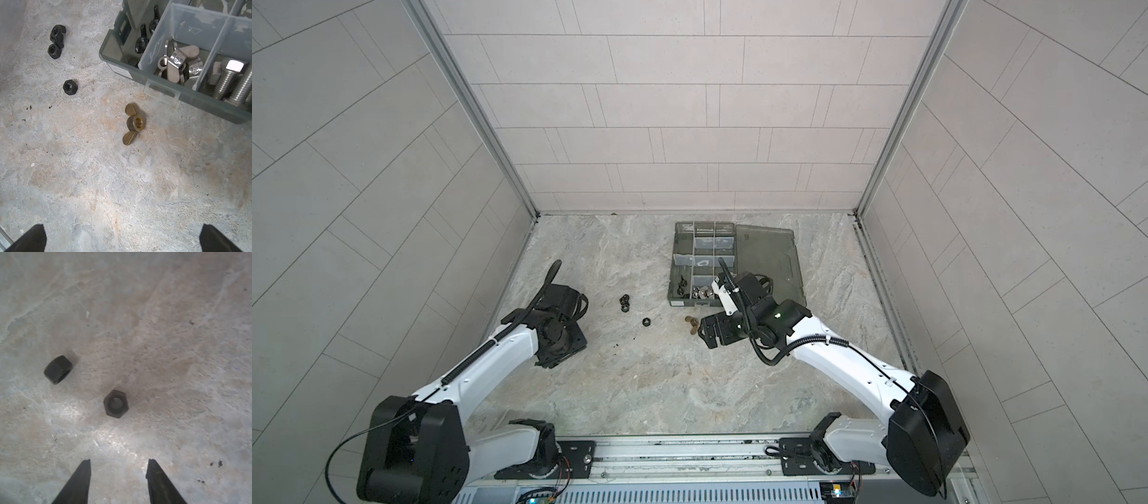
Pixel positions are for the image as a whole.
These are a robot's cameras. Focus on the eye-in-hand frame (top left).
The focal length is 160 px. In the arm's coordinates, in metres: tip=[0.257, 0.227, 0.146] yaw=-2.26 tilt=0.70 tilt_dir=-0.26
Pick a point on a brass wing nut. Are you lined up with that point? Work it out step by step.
Brass wing nut: pixel (133, 124)
Spot straight below the gripper: (152, 195)
Error right in the picture ≈ -0.020 m
Error up in the picture ≈ 0.091 m
Picture right, in the arm's axes = (cos(yaw), sin(yaw)) = (cos(-2.26), sin(-2.26)) = (-0.636, -0.772)
Picture up, in the arm's axes = (-sin(yaw), cos(yaw)) = (0.772, -0.636)
Move = error right × picture right + error up × picture up = -0.020 × (-0.636, -0.772) + 0.091 × (0.772, -0.636) = (0.083, -0.042) m
Goal = tip + move = (0.257, 0.227) + (0.083, -0.042) = (0.340, 0.185) m
Length of the move = √(0.083² + (-0.042)²) = 0.093 m
Lined up (within 0.02 m)? 0.093 ≥ 0.02, so no
